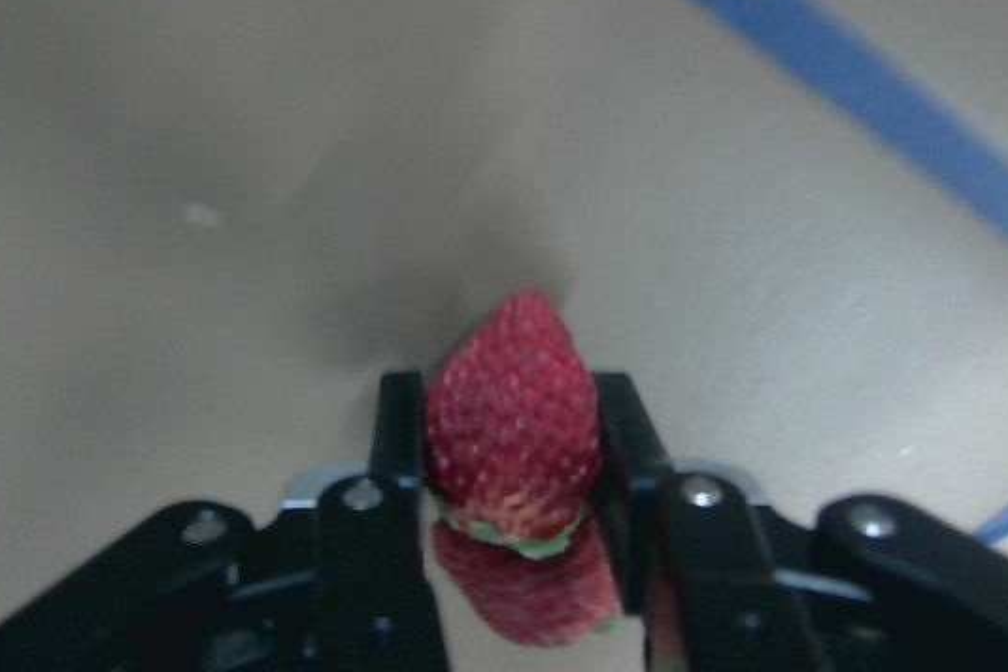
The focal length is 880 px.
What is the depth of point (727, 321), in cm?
15.9
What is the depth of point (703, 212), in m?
0.146
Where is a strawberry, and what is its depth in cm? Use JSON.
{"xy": [510, 408], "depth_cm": 13.2}
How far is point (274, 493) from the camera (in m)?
0.172
